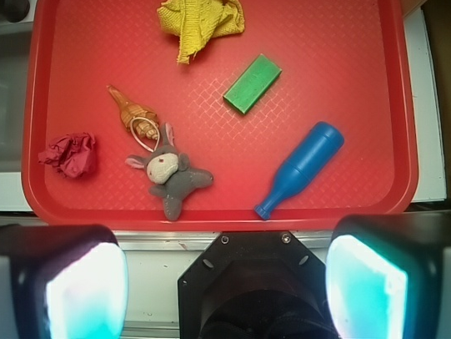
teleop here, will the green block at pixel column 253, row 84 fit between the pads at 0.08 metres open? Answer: Yep
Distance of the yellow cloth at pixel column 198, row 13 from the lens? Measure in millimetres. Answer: About 276 millimetres
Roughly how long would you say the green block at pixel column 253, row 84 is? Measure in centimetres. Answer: About 6.4 centimetres
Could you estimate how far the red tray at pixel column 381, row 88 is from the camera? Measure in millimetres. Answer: About 296 millimetres
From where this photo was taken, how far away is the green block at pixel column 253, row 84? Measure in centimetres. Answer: About 28.7 centimetres
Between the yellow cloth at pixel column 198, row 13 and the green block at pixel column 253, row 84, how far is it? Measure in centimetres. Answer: About 9.1 centimetres
